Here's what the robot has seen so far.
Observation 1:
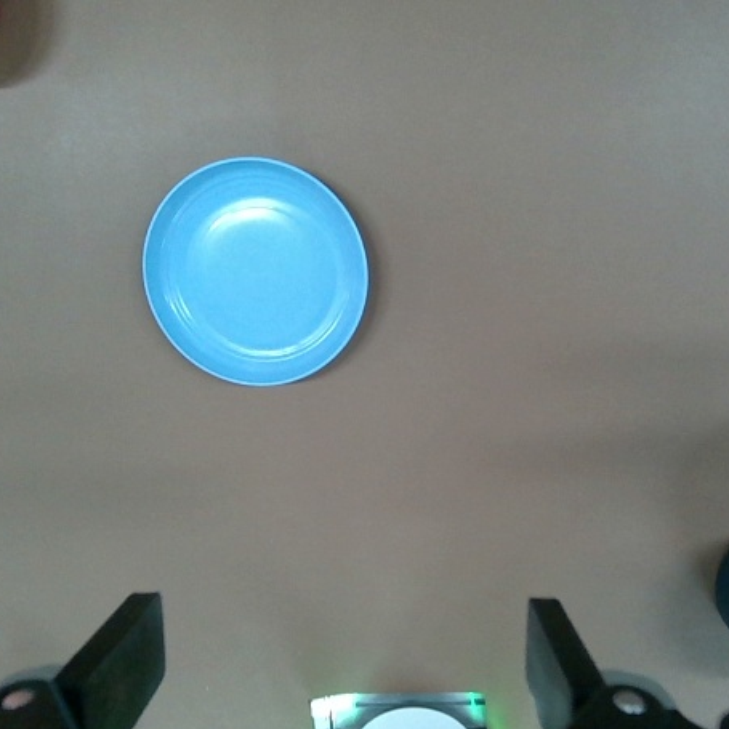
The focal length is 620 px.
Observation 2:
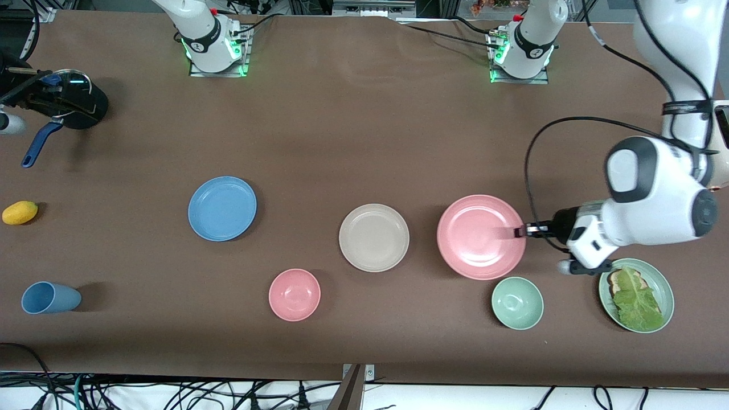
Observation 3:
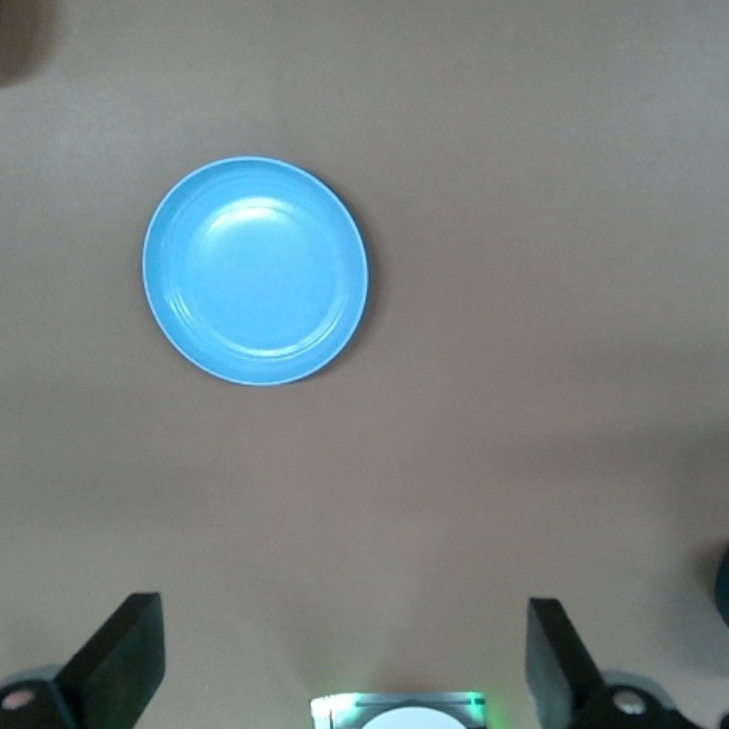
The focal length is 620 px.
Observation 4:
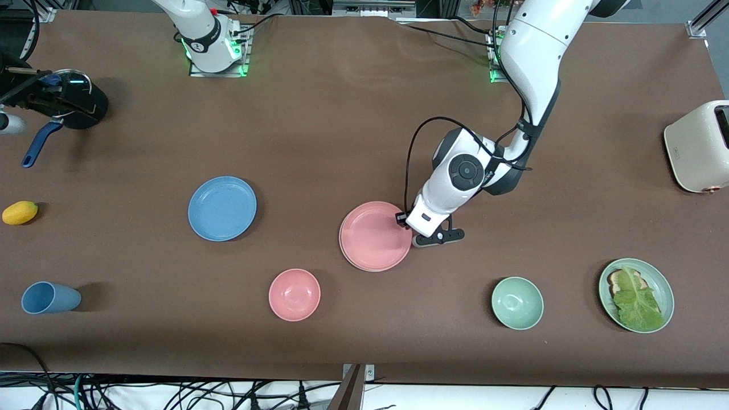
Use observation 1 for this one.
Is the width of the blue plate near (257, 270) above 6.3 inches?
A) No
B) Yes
B
